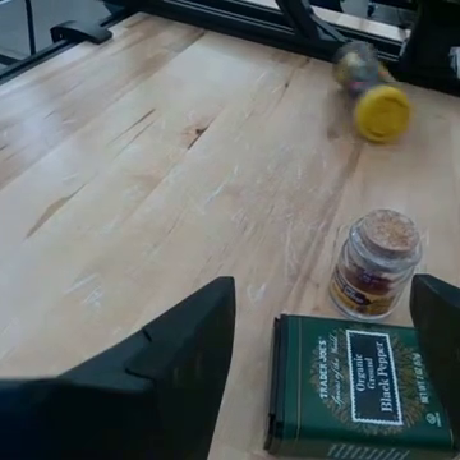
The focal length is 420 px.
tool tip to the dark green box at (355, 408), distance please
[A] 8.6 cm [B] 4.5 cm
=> [A] 8.6 cm
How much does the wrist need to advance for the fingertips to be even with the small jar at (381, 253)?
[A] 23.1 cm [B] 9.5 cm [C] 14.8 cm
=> [B] 9.5 cm
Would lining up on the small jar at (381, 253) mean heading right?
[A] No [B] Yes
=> [B] Yes
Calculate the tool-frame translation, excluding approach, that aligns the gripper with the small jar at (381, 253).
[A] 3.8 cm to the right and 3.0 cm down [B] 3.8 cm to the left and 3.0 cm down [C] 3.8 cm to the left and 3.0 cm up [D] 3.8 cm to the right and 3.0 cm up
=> [A] 3.8 cm to the right and 3.0 cm down
